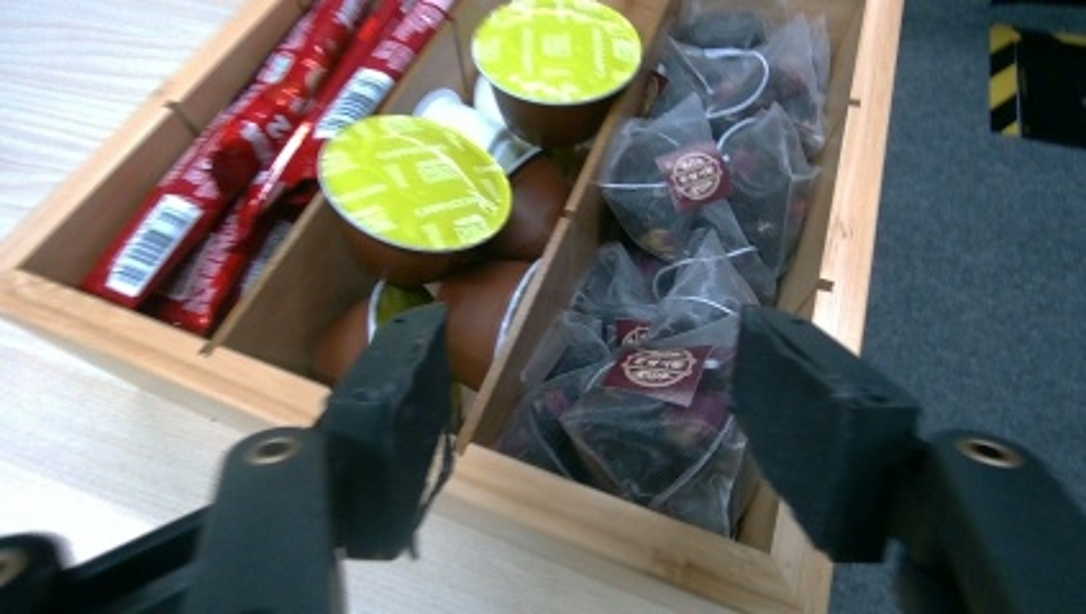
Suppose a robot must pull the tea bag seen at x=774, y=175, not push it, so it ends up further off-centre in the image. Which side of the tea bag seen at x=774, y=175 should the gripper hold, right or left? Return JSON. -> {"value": "right"}
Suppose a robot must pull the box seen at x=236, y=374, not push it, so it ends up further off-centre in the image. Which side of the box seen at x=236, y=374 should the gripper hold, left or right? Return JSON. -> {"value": "left"}
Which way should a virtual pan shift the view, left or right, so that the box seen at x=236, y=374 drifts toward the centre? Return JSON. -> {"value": "left"}
